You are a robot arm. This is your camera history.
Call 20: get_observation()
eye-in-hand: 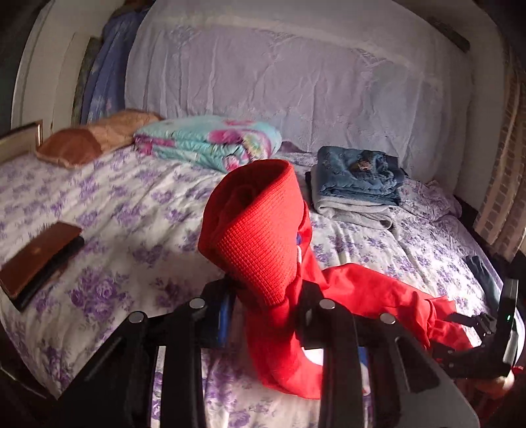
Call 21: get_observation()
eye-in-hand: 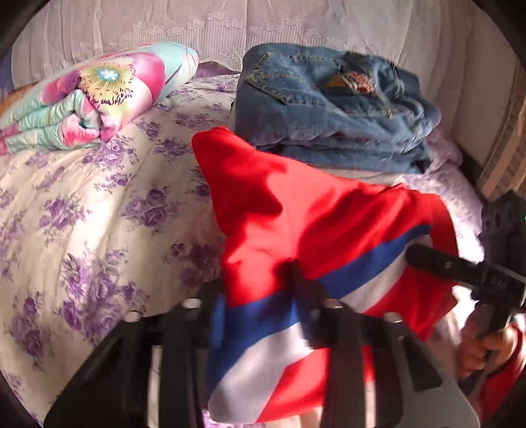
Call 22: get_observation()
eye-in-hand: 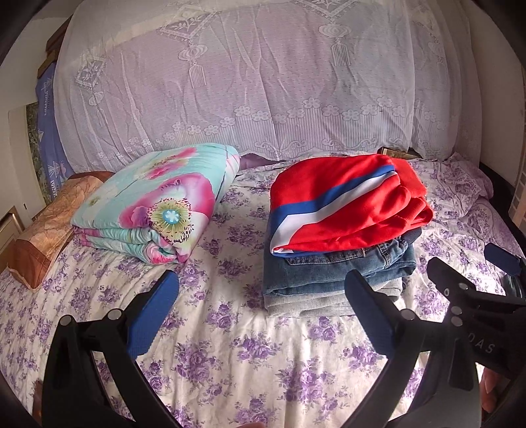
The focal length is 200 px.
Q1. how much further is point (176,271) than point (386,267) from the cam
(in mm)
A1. Roughly 125 millimeters

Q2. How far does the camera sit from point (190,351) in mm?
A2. Roughly 234 millimeters

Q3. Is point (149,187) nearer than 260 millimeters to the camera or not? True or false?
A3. False

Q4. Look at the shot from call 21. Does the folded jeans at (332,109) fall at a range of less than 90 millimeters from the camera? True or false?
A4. False

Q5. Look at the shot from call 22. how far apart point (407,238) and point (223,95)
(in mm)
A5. Roughly 608 millimeters

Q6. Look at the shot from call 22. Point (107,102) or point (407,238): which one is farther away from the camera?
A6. Point (107,102)

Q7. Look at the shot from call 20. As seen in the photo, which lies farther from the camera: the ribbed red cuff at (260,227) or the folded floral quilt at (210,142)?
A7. The folded floral quilt

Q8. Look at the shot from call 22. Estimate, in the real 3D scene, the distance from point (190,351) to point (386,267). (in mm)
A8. Roughly 298 millimeters

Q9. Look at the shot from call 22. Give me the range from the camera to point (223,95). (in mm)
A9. Roughly 544 millimeters

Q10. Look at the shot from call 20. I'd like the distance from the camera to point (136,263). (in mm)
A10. Roughly 198 millimeters

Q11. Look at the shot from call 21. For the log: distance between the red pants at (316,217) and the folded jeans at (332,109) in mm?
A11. Roughly 86 millimeters

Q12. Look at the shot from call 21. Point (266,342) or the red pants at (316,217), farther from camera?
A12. The red pants at (316,217)

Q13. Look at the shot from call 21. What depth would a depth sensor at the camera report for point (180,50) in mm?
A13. Roughly 334 millimeters

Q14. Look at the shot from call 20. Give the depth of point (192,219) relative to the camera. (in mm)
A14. Roughly 308 millimeters

